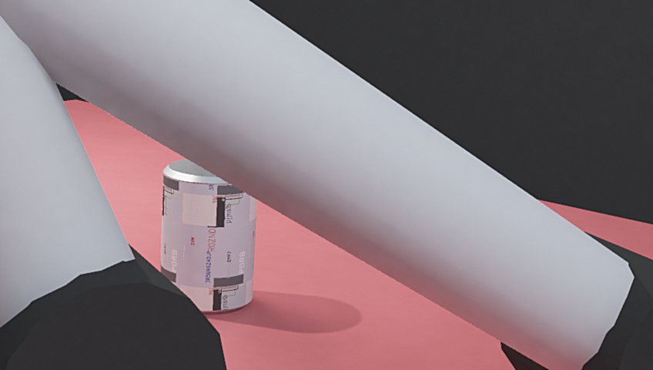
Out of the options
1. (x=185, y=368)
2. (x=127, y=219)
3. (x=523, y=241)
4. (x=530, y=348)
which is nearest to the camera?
(x=185, y=368)

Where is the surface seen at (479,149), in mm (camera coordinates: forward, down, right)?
(3978, -119, 519)

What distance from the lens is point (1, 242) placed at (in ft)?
1.466

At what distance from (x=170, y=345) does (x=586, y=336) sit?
0.233 meters

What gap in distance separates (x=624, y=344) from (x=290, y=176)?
0.672 feet

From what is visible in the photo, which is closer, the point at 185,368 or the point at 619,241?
the point at 185,368

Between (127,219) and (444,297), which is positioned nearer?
(444,297)

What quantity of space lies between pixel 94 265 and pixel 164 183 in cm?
44.0

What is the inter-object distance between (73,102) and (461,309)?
130.6 centimetres

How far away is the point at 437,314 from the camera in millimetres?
944

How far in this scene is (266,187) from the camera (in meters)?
0.508

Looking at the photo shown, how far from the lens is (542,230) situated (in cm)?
57.6

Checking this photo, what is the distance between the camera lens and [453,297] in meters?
0.568

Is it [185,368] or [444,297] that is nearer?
[185,368]

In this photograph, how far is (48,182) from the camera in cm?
45.1

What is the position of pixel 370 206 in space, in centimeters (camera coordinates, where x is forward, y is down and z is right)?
(52.0, 0.9, 2.0)

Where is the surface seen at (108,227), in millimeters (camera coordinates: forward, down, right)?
(478, 17, -89)

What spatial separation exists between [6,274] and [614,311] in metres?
0.311

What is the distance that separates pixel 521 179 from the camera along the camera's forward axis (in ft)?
12.907

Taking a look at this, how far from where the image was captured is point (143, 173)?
1.360m

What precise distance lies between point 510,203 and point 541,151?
3.382 metres

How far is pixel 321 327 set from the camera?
2.944 ft

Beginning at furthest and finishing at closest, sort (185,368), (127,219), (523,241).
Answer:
(127,219), (523,241), (185,368)
